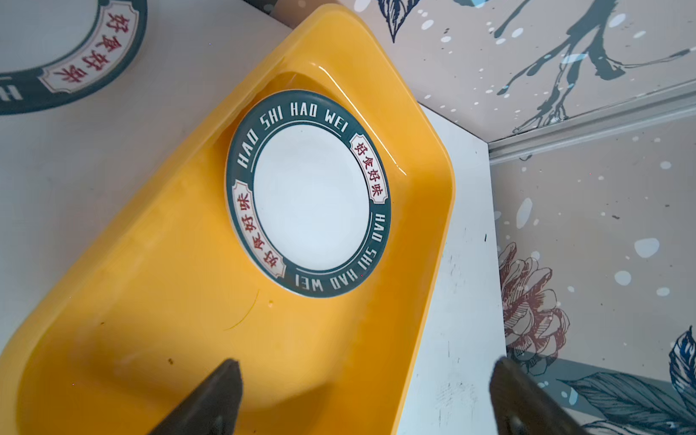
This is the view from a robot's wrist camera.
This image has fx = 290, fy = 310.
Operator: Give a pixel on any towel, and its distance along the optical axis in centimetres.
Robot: I can't see the towel here.
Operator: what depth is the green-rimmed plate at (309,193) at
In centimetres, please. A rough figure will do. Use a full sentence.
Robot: The distance from the camera to the green-rimmed plate at (309,193) is 28 cm.
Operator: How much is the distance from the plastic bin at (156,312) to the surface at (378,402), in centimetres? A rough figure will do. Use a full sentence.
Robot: Between the plastic bin at (156,312) and the surface at (378,402), the distance is 19 cm.
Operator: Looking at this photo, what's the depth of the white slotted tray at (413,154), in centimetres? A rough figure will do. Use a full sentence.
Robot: There isn't a white slotted tray in this view.
